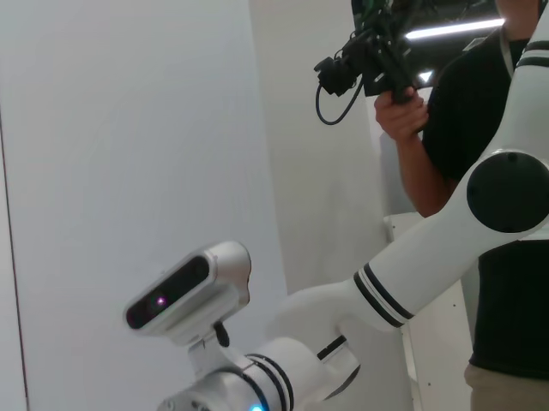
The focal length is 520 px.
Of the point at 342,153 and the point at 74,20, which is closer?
the point at 74,20

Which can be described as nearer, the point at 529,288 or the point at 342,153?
the point at 529,288

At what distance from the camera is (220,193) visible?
0.80 meters

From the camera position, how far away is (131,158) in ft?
2.61

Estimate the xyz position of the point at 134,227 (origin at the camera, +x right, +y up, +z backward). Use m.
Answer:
(-0.201, -0.029, -0.781)

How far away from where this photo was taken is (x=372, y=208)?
178.9 centimetres

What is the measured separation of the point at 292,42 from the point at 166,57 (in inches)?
38.94

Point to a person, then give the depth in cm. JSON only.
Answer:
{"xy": [480, 129], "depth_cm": 93.3}

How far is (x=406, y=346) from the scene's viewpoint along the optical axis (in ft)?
5.72

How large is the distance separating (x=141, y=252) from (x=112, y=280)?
0.186 ft

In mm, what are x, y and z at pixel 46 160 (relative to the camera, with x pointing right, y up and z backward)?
(-332, 71, -788)

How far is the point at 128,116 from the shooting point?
80.5 centimetres

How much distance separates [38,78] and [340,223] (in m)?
1.14

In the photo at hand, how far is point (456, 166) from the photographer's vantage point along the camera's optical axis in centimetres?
97.8

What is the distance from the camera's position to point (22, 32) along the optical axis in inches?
32.04

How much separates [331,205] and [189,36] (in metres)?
1.02

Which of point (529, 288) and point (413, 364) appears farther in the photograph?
point (413, 364)

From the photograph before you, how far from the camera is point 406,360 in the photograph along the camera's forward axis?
1757mm
